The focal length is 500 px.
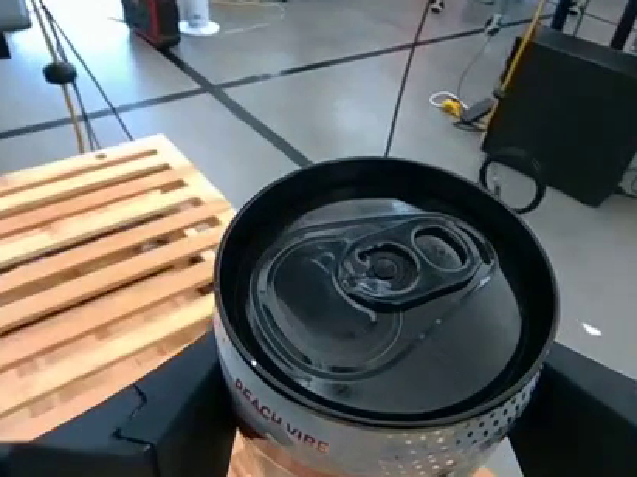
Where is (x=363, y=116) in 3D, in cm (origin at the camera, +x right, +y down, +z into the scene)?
(23.6, -63.6, 264.5)

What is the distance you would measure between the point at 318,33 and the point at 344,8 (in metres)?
0.657

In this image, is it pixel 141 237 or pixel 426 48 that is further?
pixel 426 48

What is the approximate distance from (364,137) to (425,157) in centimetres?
31.9

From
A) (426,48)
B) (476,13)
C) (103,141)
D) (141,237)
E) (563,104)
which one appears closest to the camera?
(141,237)

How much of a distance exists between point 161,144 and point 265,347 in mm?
383

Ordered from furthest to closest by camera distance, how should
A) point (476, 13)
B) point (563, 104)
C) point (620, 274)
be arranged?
point (476, 13)
point (563, 104)
point (620, 274)

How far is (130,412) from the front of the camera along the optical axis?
0.066m

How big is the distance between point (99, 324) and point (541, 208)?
2138 millimetres

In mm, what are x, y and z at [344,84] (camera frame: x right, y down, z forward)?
(154, -897, 2946)

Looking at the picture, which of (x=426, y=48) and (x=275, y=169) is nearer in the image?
(x=275, y=169)

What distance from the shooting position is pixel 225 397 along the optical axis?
3.34 inches

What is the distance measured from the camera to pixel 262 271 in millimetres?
83

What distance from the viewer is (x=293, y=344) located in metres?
0.074

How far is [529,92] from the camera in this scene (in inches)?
81.85

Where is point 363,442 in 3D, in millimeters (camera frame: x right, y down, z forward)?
(6, 27, 66)

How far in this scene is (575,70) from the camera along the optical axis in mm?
1940

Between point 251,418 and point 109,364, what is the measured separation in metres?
0.212

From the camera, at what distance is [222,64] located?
119.31 inches

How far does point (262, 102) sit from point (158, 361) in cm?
255.4

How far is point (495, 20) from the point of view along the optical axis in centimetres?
373.4

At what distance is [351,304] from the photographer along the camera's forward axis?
0.076 metres

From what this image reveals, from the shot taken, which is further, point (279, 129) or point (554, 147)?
point (279, 129)
